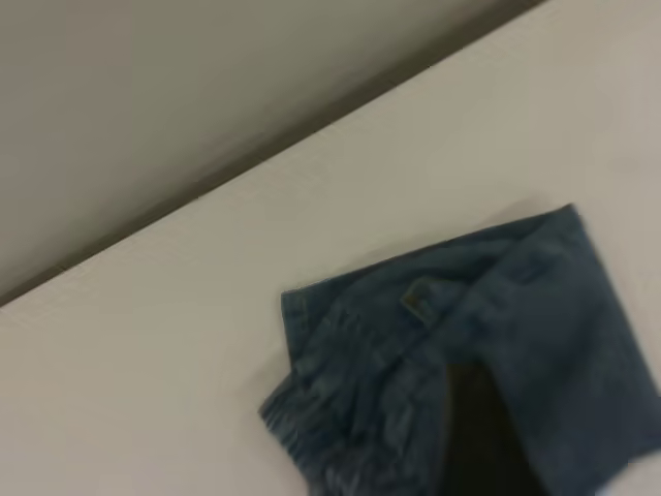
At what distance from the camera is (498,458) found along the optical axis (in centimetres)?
9.0

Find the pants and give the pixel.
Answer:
[486, 341]
